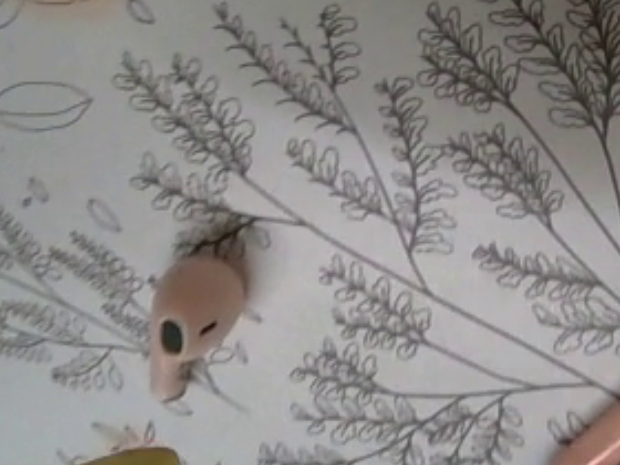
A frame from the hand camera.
[request] Depth to the spot at 226,207, please. Use cm. Answer in a sentence.
[reply] I'd say 13.8 cm.
[request] Ranking the spot at 209,211 and the spot at 36,342 by distance from the camera, which comes out farther? Answer in a sentence.
[reply] The spot at 36,342 lies farther out.
[request] Distance from the spot at 122,302 to the spot at 171,395? Use cm. Answer in a sentence.
[reply] I'd say 1.8 cm.
[request] How far into the scene is the spot at 171,395, counting from the camera? Use cm. Tell me briefly.
[reply] Roughly 15.3 cm.
[request] Work out how far the spot at 23,353 is from the camera's viewpoint. Use cm. Answer in a sentence.
[reply] The camera is 17.3 cm from the spot at 23,353.
[request] For the log: distance between the spot at 36,342 and the spot at 209,211? Use cm. Tell me briefly.
[reply] Roughly 5.2 cm.
